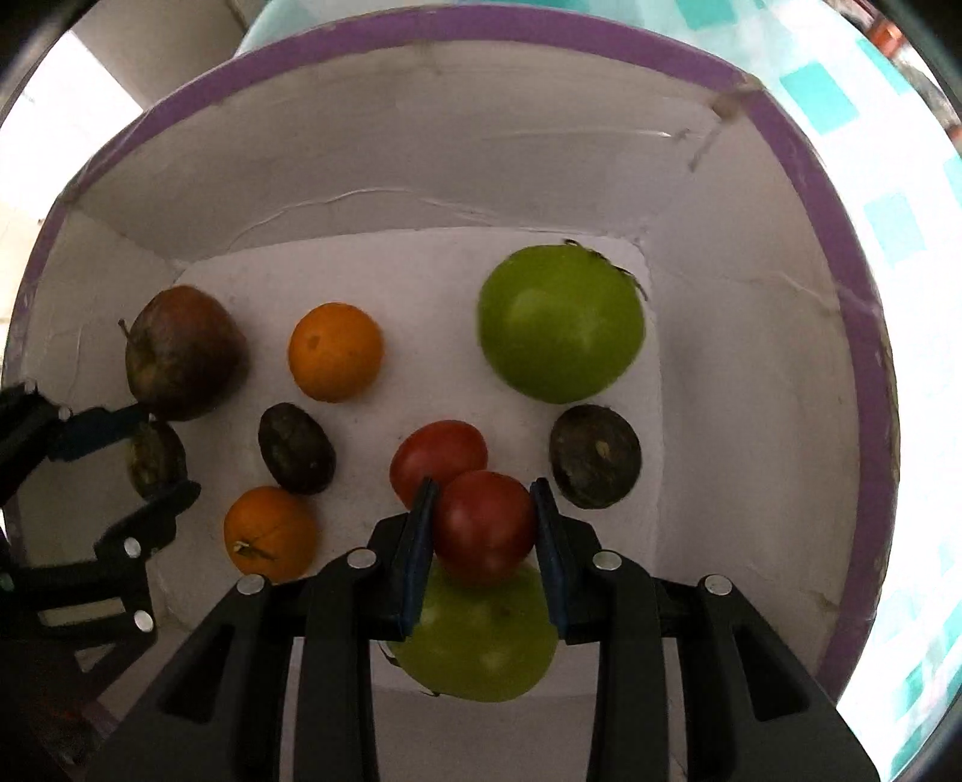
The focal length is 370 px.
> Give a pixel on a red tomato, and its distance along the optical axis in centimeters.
(484, 527), 9.6 centimeters
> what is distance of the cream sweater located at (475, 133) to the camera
I can't tell, because I don't see any cream sweater.
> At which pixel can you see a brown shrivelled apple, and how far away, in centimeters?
(180, 352), 11.5 centimeters
